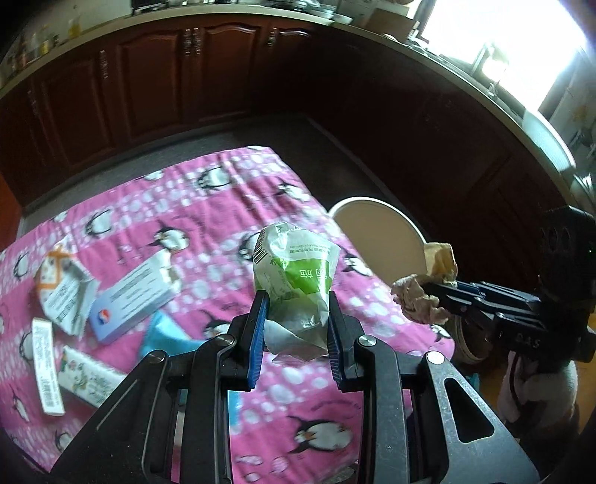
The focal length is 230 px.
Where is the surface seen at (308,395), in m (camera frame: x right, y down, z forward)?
(0.013, 0.145, 0.186)

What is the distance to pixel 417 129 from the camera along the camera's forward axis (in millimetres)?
873

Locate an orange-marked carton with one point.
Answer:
(62, 287)

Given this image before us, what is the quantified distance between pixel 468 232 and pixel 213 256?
1088mm

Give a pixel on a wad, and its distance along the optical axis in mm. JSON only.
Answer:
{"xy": [417, 298], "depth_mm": 152}

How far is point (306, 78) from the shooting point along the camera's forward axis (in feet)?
3.94

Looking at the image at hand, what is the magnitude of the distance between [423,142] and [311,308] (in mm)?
1102

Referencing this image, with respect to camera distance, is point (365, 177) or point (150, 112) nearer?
point (150, 112)

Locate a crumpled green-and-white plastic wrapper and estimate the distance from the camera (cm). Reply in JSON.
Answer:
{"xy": [294, 268], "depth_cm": 11.6}

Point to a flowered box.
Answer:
(89, 376)

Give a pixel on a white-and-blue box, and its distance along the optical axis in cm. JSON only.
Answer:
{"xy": [130, 302], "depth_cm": 19.0}

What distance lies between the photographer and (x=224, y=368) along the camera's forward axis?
69 mm

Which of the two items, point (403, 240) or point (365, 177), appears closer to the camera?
point (403, 240)

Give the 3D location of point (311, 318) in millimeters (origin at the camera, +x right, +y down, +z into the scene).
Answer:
(8, 34, 102)

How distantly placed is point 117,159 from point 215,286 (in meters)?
1.21

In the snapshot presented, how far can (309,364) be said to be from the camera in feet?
0.70

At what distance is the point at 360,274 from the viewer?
0.28 metres

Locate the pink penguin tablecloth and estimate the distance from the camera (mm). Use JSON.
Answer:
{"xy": [209, 209], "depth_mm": 293}

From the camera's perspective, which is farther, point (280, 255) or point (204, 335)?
point (204, 335)

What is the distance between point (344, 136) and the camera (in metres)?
1.27

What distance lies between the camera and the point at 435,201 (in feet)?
3.14

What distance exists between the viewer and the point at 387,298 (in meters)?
0.27

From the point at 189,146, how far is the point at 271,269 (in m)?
1.29
